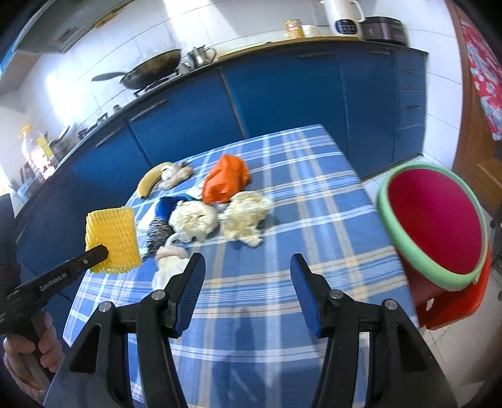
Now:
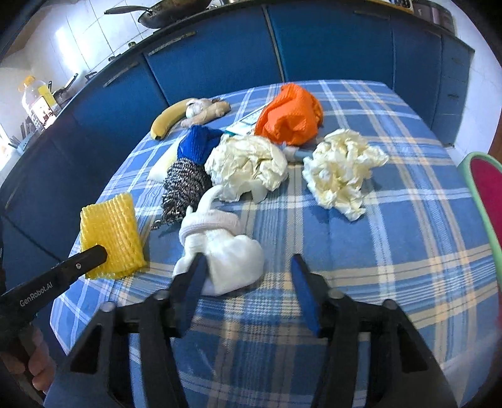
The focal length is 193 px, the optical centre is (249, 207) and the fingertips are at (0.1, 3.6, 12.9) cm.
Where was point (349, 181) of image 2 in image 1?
[246, 223]
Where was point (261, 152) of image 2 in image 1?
[198, 211]
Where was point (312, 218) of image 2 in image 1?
[230, 248]
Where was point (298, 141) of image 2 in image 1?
[227, 199]
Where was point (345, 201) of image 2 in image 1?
[247, 235]
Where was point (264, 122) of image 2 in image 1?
[204, 189]
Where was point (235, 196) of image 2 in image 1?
[189, 239]
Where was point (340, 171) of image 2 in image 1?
[239, 218]
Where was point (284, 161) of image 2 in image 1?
[213, 215]
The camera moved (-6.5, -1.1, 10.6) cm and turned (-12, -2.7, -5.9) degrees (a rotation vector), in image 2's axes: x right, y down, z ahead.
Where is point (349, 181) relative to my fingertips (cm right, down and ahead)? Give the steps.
Match in image 1: (246, 223)
Lens distortion: too large to triangulate
Depth ≈ 12.6 cm
Right of the camera ≈ 7.3 cm
Down from the camera ≈ -1.9 cm
From the fingertips = (right, down, depth) - fingertips = (7.3, -1.9, 12.6) - (0.1, 3.6, 12.9) = (7.2, -5.5, -0.3) cm
Between the fingers? no
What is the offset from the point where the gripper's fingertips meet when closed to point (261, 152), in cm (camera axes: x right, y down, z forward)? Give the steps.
Match in image 1: (198, 211)
Lens distortion: small
Without the rotation = (198, 211) rotated by (12, 2.7, 5.9) degrees = (209, 165)
Disparity in x = 209 - 261 = -52 px
Pixels from centre = 209 - 249 = -40 px
Depth = (focal length × move right - pixels from centre × move ahead) / disparity = (193 × (-6.5) - (-40) × 10.6) / (-52) = (-1254.5 - (-424)) / (-52) = -830.5 / (-52) = 16.0 cm
Right of the camera ≈ 1.0 cm
Down from the camera ≈ -4.7 cm
From the fingertips = (right, down, depth) - fingertips = (1.0, -4.7, 16.0) - (0.1, 3.6, 12.9) = (0.9, -8.3, 3.1) cm
Between the fingers? no
